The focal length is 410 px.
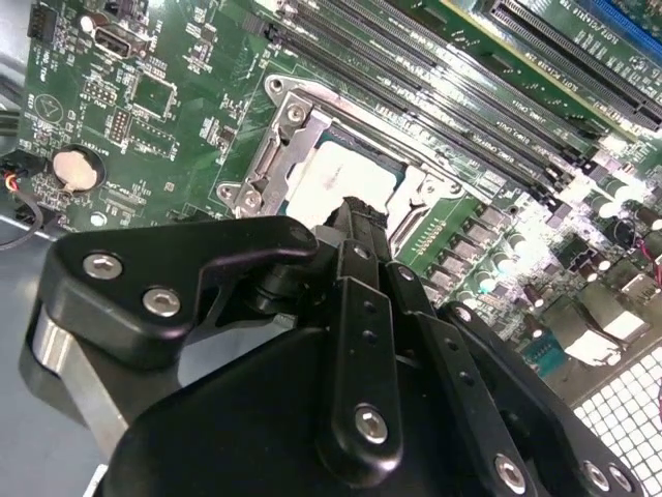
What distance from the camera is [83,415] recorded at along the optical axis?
6.8 centimetres

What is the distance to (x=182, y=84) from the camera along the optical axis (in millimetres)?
173

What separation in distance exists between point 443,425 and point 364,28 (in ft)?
0.473

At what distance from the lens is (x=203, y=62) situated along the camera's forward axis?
16.9 cm

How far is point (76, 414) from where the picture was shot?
0.075 metres

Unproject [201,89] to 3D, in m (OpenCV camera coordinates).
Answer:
(-0.054, -0.067, 0.174)

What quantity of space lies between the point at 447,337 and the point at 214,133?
13.9 centimetres

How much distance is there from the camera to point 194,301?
0.240ft

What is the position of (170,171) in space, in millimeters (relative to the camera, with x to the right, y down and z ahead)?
(-75, -36, 194)

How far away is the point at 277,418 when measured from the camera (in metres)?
0.065

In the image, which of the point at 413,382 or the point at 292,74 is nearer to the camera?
the point at 413,382

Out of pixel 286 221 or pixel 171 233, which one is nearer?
pixel 171 233

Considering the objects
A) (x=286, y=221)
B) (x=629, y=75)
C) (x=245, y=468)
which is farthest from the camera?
(x=629, y=75)

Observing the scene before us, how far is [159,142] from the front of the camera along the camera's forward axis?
0.612 ft

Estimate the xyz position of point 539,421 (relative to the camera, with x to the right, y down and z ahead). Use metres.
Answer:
(0.046, 0.039, 0.090)

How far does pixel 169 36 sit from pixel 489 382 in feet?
0.557

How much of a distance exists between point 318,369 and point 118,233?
4.6 cm

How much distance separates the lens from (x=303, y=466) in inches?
2.33

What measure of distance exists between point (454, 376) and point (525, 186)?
0.447 feet

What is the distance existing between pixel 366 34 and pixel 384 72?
16mm

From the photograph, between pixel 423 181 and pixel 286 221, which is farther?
pixel 423 181

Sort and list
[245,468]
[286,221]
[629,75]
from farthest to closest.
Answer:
[629,75]
[286,221]
[245,468]

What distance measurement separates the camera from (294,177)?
0.609ft
